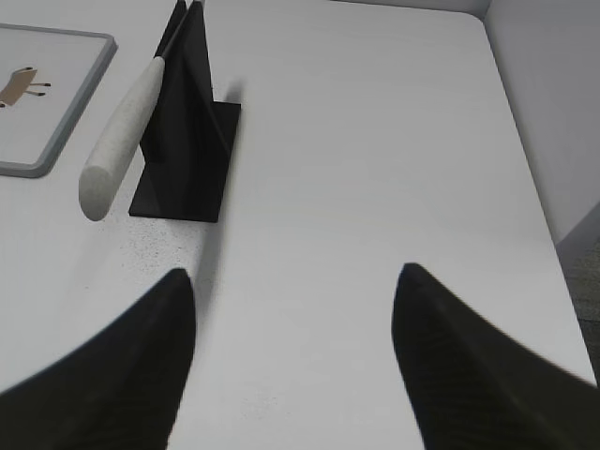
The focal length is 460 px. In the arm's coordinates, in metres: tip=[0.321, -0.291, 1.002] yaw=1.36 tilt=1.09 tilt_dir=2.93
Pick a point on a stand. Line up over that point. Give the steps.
Stand: at (187, 169)
Spot straight below the gripper: below the image
Gap right in the image: about -0.091 m
Gap up in the image: about 0.226 m
Image right, in the arm's axes = (cos(yaw), sin(yaw)) = (cos(1.36), sin(1.36)) = (0.209, 0.978)
Image up, in the arm's axes = (-sin(yaw), cos(yaw)) = (-0.978, 0.209)
Move = gap right * image right + gap up * image up = -0.091 * (0.209, 0.978) + 0.226 * (-0.978, 0.209) = (-0.240, -0.042) m
Target = tip + move = (0.321, -0.291) + (-0.240, -0.042) = (0.081, -0.333) m
Length of the move = sqrt((-0.240)^2 + (-0.042)^2) = 0.244 m
Lined up before moving (within 0.02 m)? 0.244 >= 0.02, so no
